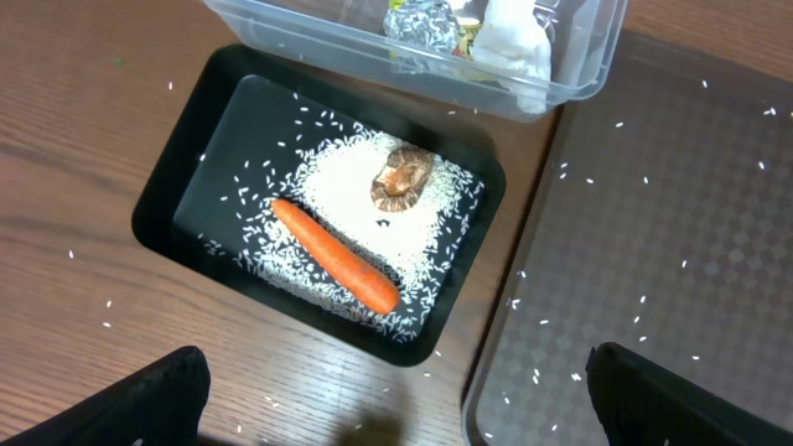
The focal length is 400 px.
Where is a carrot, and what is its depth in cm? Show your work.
Position in the image: (353, 273)
Endpoints: (272, 202), (395, 307)
Apparent span = sqrt((395 - 272)^2 + (307 - 202)^2) = 162 px
Physical span: about 13.9 cm
Distance = focal length * physical span / apparent span = 400 * 13.9 / 162 = 34.3 cm
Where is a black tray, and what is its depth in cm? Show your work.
Position in the image: (238, 62)
Endpoints: (172, 134), (468, 268)
Apparent span = sqrt((468 - 172)^2 + (268 - 134)^2) = 325 px
Physical span: about 28.2 cm
Distance = focal length * physical span / apparent span = 400 * 28.2 / 325 = 34.7 cm
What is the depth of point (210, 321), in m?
0.360
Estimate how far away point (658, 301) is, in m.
0.357
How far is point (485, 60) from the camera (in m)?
0.346
